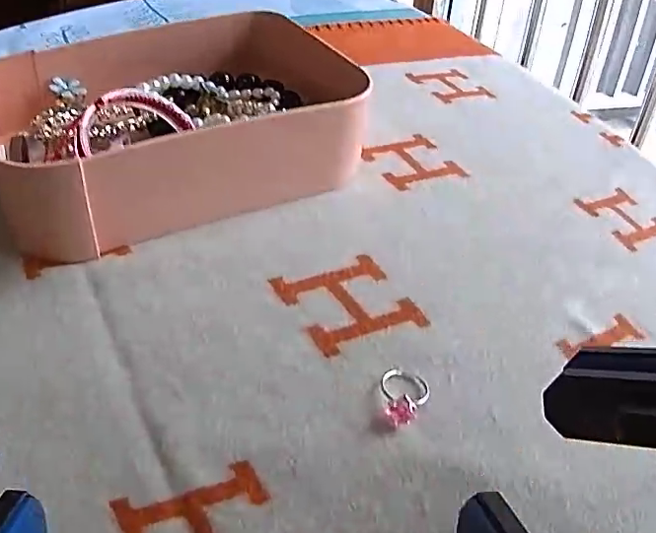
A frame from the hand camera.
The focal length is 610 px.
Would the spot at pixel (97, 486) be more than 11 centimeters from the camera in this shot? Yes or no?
Yes
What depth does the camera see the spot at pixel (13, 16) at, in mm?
1097 millimeters
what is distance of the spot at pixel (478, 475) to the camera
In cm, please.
18.3 centimeters
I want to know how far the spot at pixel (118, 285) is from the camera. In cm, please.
22.7 centimeters
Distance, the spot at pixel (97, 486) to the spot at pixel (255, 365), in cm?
6.8 centimeters
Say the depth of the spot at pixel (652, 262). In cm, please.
27.7 centimeters
